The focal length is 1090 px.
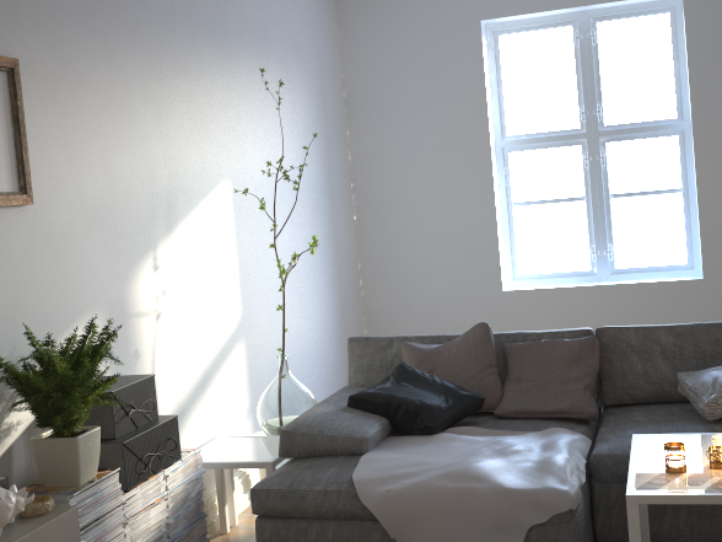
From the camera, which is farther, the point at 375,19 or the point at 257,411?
the point at 375,19

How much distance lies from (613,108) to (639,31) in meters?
0.50

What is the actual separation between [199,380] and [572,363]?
5.14ft

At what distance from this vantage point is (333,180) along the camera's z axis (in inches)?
267

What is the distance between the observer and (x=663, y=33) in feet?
22.4

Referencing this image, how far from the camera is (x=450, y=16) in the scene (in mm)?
6922

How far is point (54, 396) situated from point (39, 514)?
13.0 inches

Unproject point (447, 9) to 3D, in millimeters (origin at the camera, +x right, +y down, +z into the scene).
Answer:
(547, -1658, 6920)

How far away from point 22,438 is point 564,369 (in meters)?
2.21

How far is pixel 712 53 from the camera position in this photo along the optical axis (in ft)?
21.5

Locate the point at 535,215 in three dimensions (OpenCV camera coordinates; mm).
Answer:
(1135, -360, 7148)

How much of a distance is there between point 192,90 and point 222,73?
15.7 inches

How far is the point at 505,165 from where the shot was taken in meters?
7.14

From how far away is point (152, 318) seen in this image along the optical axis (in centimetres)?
427

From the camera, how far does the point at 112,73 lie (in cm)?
408

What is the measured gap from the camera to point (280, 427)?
4.71m

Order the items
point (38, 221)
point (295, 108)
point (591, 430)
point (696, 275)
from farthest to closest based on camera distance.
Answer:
point (696, 275)
point (295, 108)
point (591, 430)
point (38, 221)

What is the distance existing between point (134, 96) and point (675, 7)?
3.89 metres

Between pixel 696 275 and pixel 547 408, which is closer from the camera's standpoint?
pixel 547 408

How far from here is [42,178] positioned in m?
3.56

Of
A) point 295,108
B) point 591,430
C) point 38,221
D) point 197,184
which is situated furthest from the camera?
point 295,108

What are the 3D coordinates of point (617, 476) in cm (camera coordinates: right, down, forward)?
(88, 71, 381)
